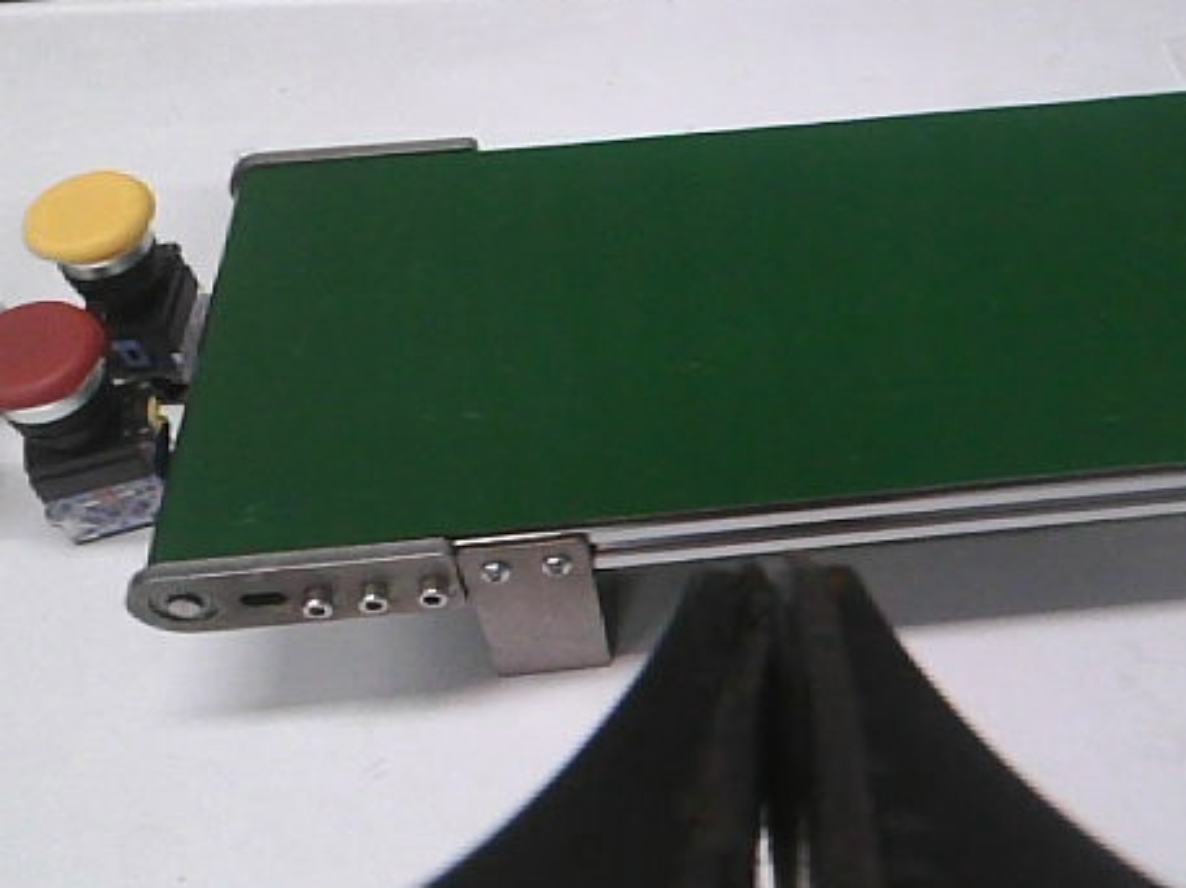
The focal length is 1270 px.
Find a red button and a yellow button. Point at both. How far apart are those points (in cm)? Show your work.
Red button: at (40, 362), depth: about 35.6 cm
Yellow button: at (92, 227), depth: about 39.0 cm
Gap in the image plane: about 4.1 cm
Depth gap = 39.0 - 35.6 = 3.4 cm
Total distance = sqrt(gap in the image plane^2 + depth gap^2) = sqrt(4.1^2 + 3.4^2) = 5.3 cm
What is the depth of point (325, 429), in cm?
34.7
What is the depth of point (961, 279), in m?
0.381
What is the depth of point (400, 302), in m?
0.378
